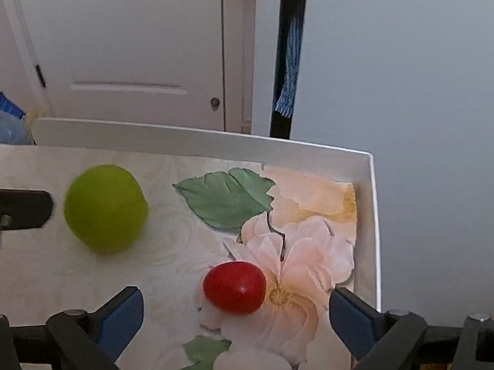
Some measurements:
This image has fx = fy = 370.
Q1. What does the red fruit at (235,286) measure across?
[A] 35 mm [B] 21 mm
A1. [A] 35 mm

Q2. Could you estimate how far the red fruit at (235,286) is from the camera?
[A] 197 mm [B] 123 mm
A2. [A] 197 mm

